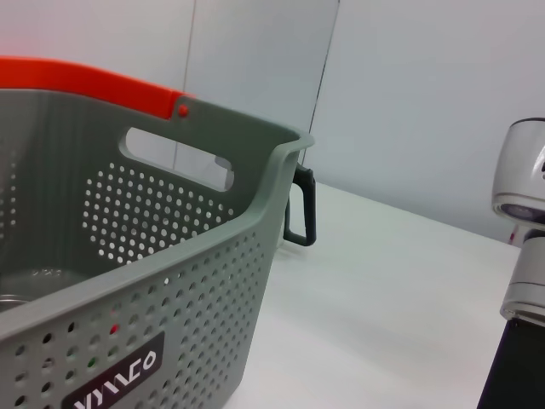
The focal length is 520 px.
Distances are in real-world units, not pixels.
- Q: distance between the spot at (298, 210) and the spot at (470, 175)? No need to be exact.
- 33 centimeters
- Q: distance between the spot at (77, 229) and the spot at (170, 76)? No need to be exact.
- 22 centimeters
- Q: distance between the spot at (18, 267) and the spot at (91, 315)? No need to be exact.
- 31 centimeters
